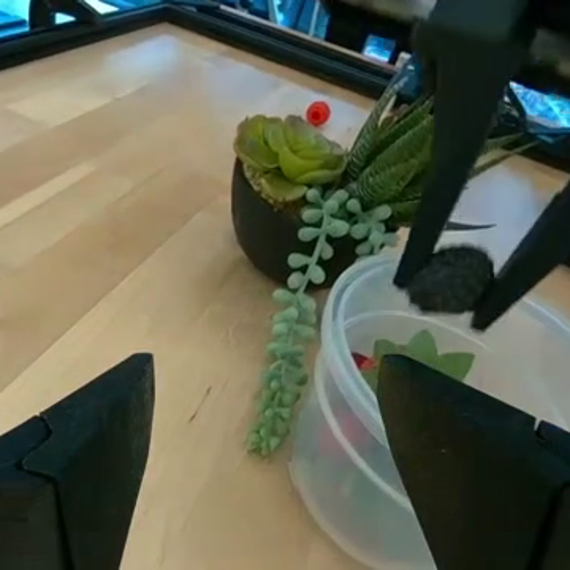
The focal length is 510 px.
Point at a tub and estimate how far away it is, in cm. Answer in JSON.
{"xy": [547, 369], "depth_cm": 19.5}
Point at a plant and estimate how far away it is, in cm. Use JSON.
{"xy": [301, 154], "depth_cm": 27.3}
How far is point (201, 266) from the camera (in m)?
0.314
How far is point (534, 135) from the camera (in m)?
0.565
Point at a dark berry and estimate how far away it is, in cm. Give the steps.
Location: (448, 277)
Edge pixels: (429, 310), (477, 247)
Size in the image = √((477 − 429)² + (310 − 247)²) = 79 px
True size ≈ 2.5 cm
Depth = focal length × true size / size in the image = 510 × 2.5 / 79 = 16.1 cm
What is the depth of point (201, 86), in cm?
53.1
